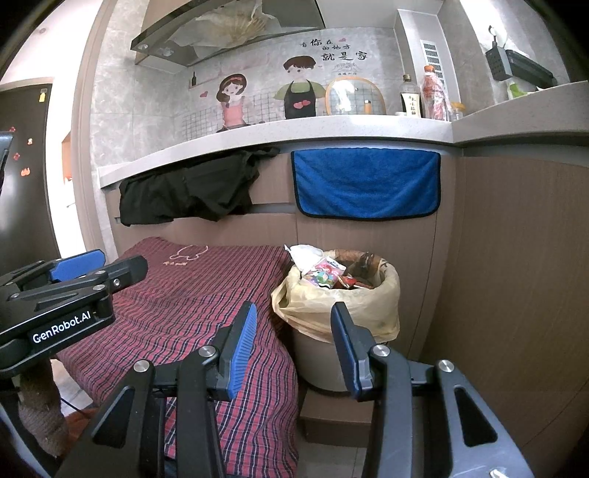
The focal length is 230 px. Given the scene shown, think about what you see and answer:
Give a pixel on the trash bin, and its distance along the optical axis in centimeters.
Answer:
(316, 363), 42.4 centimeters

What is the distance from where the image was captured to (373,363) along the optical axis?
74mm

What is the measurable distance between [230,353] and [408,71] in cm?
116.8

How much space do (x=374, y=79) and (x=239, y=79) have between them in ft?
2.359

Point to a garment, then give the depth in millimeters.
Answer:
(187, 191), 600 millimeters

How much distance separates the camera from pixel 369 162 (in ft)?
1.552

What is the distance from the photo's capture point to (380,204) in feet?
1.640

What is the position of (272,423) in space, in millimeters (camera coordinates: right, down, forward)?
(-27, 240, 244)

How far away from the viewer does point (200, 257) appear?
1.980 ft

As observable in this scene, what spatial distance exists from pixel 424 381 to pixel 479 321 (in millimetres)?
407

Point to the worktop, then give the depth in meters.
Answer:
(294, 128), 0.479 meters

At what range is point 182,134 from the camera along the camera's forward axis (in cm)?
118.4

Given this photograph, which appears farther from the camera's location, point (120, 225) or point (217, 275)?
point (120, 225)

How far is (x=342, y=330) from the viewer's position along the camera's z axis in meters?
0.095

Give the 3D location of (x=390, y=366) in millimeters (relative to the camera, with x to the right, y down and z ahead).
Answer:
(34, 41, 67)

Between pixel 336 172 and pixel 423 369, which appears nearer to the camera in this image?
pixel 423 369

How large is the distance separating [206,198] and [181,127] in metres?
0.991

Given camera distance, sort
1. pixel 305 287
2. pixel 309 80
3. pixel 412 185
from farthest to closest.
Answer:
pixel 309 80 > pixel 412 185 > pixel 305 287

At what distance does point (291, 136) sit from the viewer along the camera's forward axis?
0.488 metres

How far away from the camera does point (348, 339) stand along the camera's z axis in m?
0.088

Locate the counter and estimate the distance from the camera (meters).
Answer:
(257, 134), 0.505 meters

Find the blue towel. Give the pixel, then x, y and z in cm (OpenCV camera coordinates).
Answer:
(366, 185), at (17.1, -14.9, 49.4)
